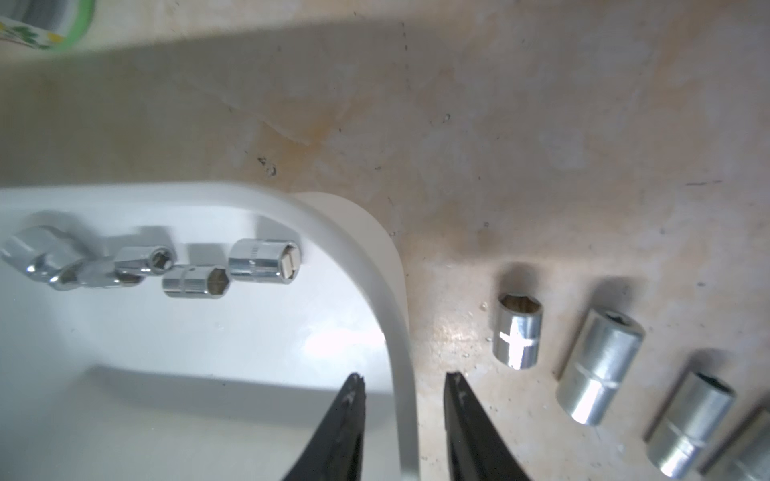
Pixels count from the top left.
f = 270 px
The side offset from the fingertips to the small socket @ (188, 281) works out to 10cm to the left.
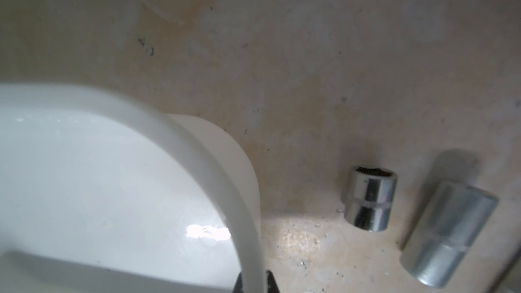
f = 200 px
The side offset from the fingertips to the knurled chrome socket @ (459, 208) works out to 9cm to the right.
